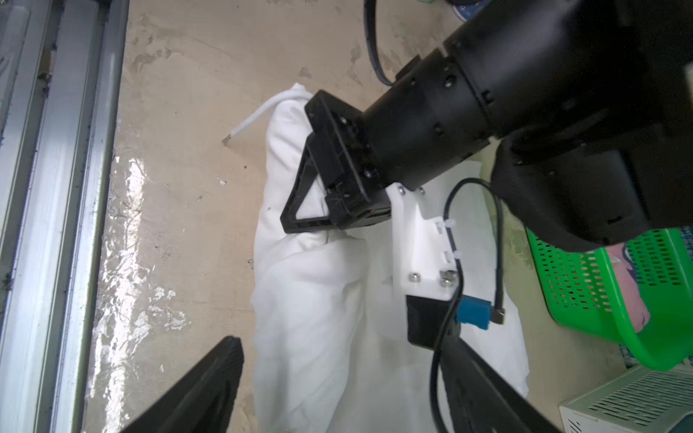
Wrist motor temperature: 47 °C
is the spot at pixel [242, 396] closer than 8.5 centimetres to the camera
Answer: no
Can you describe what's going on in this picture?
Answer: A black robot arm with a triangular gripper is at a piece of white fabric that has a white cord sticking out of it. The fabric lies on a beige surface, with metal rails along the left side. A green plastic basket sits over on the right.
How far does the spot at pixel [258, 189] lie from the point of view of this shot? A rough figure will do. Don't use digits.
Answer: twenty-five centimetres
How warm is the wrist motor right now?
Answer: The wrist motor is at 47 °C.
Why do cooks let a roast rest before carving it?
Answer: Resting helps the meat hold on to its juices, so less runs out when it is sliced.
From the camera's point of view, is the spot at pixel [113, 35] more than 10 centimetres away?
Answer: yes
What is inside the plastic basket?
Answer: A pinkish piece of cloth is in the green basket.
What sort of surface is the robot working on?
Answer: It is working on a smooth, shiny beige surface with some marks on it.
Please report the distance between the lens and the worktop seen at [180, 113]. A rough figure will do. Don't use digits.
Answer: twenty-four centimetres
